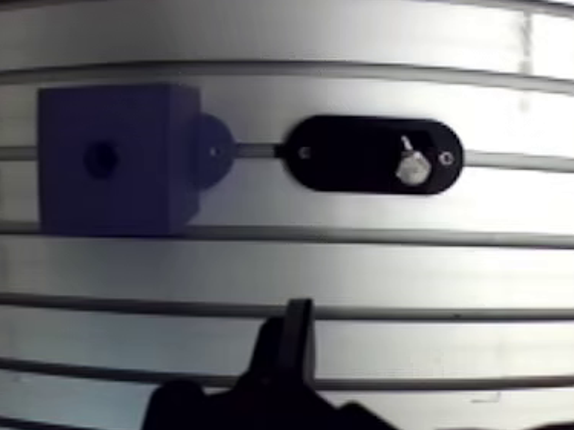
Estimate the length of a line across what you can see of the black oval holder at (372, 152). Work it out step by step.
True size: about 4.5 cm
Opposite edges: (368, 193), (371, 117)
Apparent size = sqrt((371 - 368)^2 + (193 - 117)^2) = 76 px
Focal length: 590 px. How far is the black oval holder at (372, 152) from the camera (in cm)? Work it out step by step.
Distance = focal length * true size / apparent size = 590 * 4.5 / 76 = 34.9 cm
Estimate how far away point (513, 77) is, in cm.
34.8
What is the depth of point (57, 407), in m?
0.373
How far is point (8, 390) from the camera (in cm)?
36.8
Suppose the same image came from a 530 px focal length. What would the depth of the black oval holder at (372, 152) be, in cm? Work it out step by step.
Distance = focal length * true size / apparent size = 530 * 4.5 / 76 = 31.4 cm
